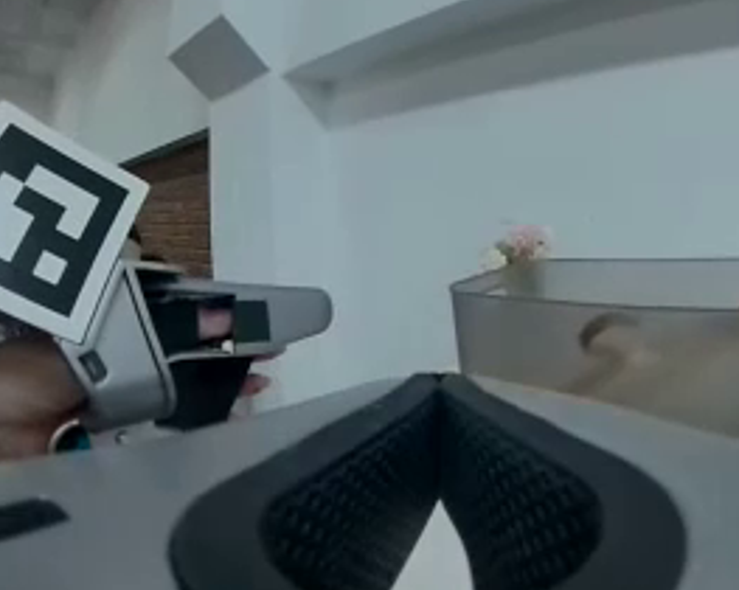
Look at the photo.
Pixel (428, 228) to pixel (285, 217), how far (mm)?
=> around 400mm
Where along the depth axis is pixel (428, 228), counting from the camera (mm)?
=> around 1003mm
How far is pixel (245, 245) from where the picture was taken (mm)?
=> around 1233mm
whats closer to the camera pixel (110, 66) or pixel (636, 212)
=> pixel (636, 212)
